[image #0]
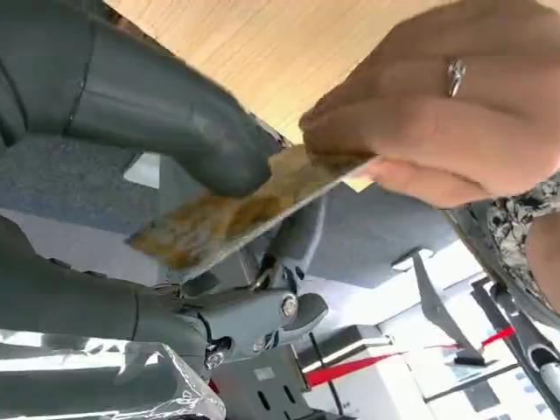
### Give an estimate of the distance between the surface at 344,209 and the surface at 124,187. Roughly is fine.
5 ft

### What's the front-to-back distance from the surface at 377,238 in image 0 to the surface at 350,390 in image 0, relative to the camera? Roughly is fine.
7 ft

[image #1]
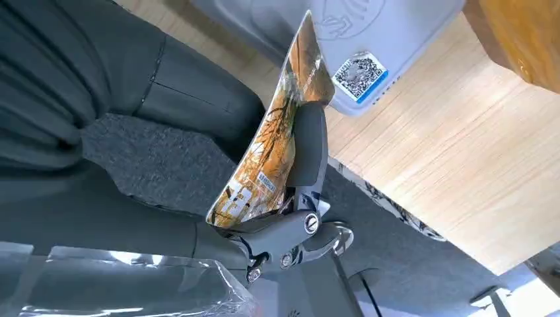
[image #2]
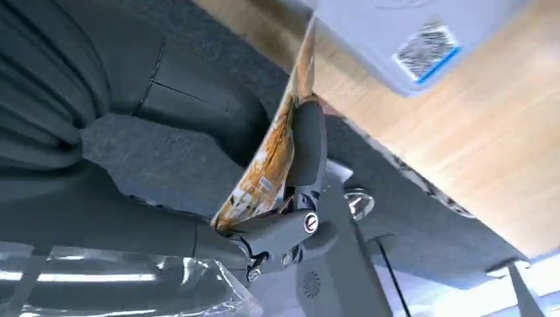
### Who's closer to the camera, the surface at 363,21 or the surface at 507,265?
The surface at 363,21

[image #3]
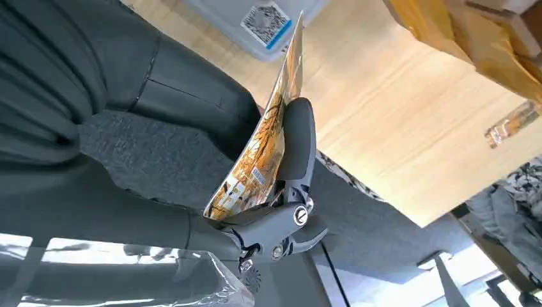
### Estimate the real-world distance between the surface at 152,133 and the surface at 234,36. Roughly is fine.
3 ft

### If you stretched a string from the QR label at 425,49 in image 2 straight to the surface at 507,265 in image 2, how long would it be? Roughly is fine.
13 ft

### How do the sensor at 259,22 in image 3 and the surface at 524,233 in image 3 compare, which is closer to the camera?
The sensor at 259,22 in image 3

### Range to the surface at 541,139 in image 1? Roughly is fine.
1 ft

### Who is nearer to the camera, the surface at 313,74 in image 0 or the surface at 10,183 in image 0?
The surface at 313,74 in image 0

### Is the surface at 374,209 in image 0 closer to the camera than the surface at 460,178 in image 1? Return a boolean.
False

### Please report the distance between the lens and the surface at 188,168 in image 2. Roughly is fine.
4 ft

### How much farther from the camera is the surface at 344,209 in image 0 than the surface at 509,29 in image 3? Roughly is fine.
8 ft

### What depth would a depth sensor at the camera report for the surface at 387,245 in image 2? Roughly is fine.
7 ft

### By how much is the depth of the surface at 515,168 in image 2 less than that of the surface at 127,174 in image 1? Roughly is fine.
3 ft

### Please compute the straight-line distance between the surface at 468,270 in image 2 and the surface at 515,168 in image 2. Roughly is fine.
11 ft

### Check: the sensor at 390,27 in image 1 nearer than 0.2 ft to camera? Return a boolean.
False

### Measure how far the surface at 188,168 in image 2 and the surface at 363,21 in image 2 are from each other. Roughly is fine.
4 ft

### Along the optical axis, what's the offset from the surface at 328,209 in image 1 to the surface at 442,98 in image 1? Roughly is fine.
-4 ft

